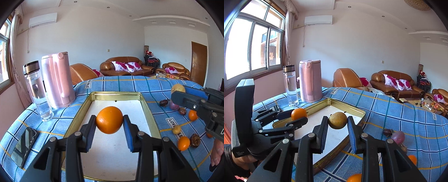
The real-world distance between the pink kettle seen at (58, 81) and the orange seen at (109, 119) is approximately 11 in.
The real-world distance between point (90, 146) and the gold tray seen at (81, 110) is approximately 7 in.
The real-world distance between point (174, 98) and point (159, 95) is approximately 13 in.
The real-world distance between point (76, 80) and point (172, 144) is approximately 54 in.
